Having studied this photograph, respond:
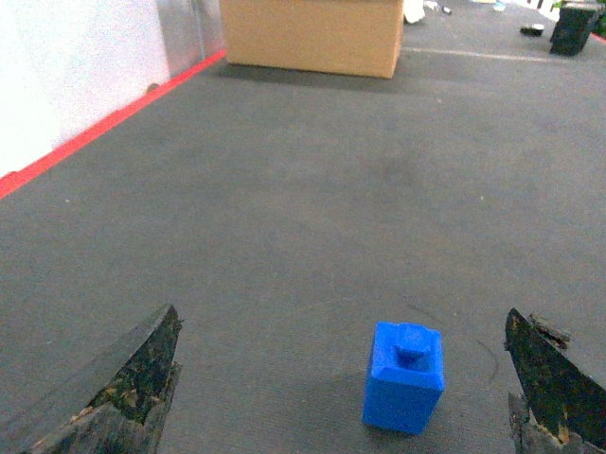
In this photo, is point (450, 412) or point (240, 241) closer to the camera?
point (450, 412)

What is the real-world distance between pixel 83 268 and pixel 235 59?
82.2 cm

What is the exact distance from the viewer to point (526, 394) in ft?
0.299

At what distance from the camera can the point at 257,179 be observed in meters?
0.573

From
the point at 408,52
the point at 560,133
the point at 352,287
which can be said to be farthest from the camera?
the point at 408,52

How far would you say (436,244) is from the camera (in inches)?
17.96

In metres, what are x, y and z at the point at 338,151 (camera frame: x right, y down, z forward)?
(0.045, -0.143, 0.650)

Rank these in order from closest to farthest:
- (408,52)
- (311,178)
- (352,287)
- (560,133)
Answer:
(352,287)
(311,178)
(560,133)
(408,52)

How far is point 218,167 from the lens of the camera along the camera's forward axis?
59.9 centimetres

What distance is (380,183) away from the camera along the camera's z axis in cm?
57.0

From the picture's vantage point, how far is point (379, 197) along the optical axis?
53.7cm

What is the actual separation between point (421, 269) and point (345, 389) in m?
0.171

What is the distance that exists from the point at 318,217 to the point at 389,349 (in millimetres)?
266

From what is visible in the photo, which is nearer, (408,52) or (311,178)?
(311,178)

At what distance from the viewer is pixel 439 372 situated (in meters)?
0.242

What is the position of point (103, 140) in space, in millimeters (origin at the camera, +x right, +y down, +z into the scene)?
(-366, -169, 671)

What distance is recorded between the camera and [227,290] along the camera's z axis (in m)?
0.392

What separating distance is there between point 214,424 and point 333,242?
237 millimetres

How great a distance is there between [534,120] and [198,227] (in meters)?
0.722

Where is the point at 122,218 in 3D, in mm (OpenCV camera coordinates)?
(-241, -22, 488)

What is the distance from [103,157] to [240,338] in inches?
17.51

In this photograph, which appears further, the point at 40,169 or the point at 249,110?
the point at 249,110

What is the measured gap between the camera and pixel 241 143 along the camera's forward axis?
26.43 inches
